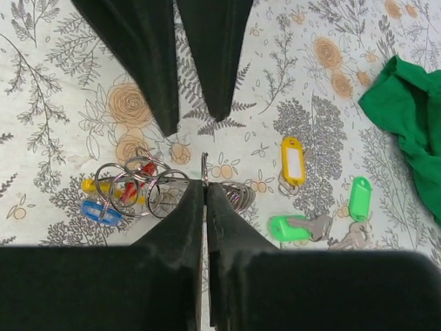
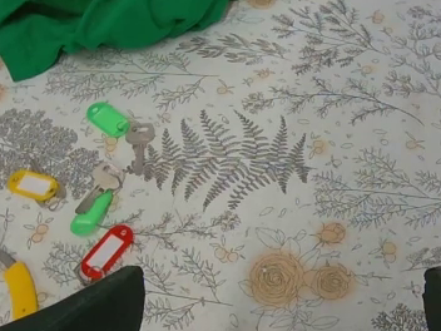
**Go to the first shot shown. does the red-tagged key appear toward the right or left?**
left

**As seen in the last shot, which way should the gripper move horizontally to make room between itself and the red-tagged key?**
right

